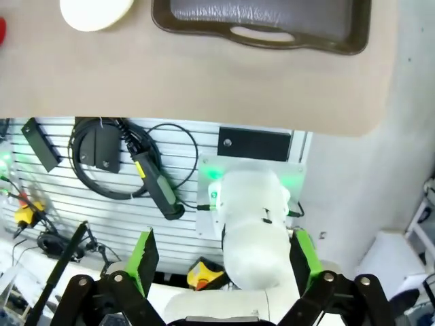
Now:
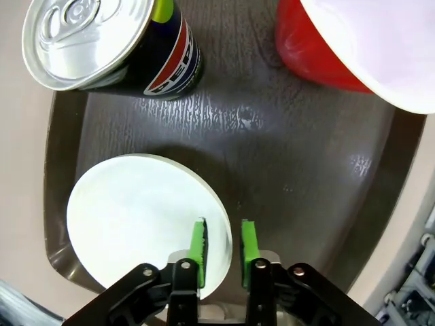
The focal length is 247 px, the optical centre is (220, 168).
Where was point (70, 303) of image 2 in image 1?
[158, 87]
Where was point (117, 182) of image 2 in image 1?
out of view
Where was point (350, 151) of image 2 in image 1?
out of view
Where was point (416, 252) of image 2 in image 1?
out of view
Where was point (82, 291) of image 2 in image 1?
[173, 61]
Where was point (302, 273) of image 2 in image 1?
on the gripper
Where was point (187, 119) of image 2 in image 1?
out of view
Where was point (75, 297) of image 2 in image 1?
[164, 75]
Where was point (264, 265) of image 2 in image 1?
on the gripper
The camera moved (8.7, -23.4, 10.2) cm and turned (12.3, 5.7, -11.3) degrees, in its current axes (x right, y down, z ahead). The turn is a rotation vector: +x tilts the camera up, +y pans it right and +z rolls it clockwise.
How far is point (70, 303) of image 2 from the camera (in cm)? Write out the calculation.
Match in image 1: (158, 87)
Lens distortion: too large to triangulate
Depth: about 24.0 cm
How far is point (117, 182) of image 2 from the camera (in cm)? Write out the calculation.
Match in image 1: out of view, so can't triangulate
Depth: about 14.6 cm
